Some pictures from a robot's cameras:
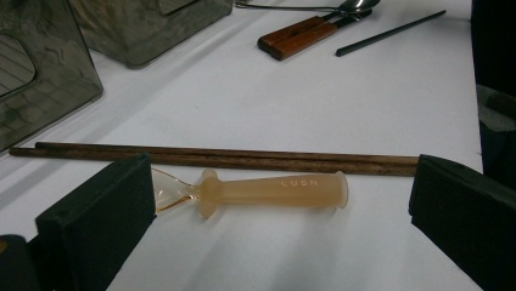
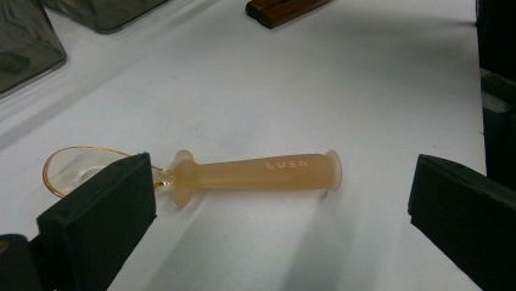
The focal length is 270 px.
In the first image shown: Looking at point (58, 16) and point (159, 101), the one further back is point (159, 101).
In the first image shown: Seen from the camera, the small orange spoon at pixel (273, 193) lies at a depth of 14cm.
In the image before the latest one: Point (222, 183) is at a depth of 14cm.
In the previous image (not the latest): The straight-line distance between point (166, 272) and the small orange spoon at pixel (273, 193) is 6cm.
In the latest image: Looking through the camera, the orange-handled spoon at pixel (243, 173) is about 13cm away.
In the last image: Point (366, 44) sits 23cm from the camera.
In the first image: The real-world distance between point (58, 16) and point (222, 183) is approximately 13cm.
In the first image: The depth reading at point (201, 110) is 19cm.
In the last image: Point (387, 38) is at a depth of 25cm.
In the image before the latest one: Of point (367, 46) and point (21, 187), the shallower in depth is point (21, 187).
